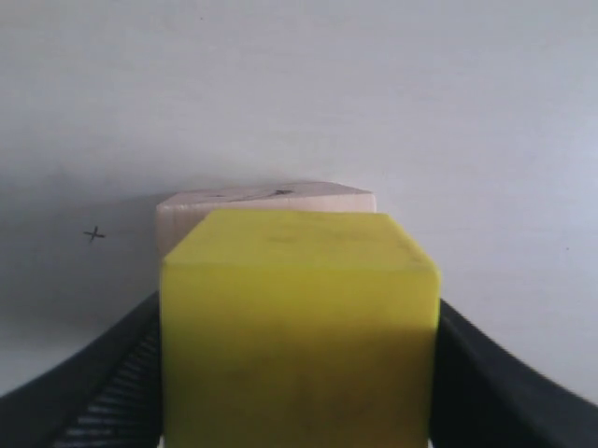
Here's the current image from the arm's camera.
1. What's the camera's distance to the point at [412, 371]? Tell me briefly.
The point at [412, 371] is at a depth of 9.9 cm.
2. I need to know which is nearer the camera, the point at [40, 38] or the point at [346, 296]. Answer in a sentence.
Of the two, the point at [40, 38] and the point at [346, 296], the one nearest the camera is the point at [346, 296].
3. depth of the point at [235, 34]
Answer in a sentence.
The range from the camera to the point at [235, 34] is 23.0 cm.
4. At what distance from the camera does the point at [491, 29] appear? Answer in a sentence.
Measured from the camera, the point at [491, 29] is 24.8 cm away.
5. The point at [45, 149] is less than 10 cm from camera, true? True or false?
False.
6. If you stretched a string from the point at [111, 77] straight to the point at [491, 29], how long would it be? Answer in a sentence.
The point at [111, 77] and the point at [491, 29] are 19.7 cm apart.
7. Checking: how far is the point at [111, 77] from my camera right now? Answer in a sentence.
In camera coordinates, the point at [111, 77] has a depth of 22.4 cm.
